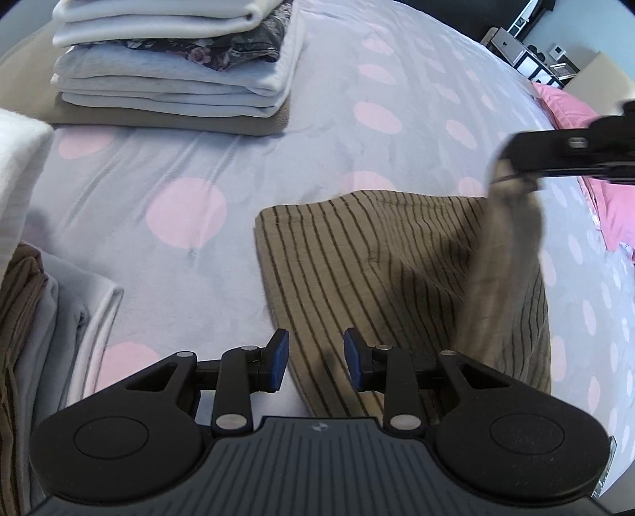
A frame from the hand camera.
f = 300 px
The depth of point (405, 386) is seventy-eight millimetres.
Point (389, 209) and point (555, 262) differ in depth, and the closer of them is point (389, 209).
The distance of point (555, 262) from point (225, 332) is about four hundred ninety-eight millimetres.
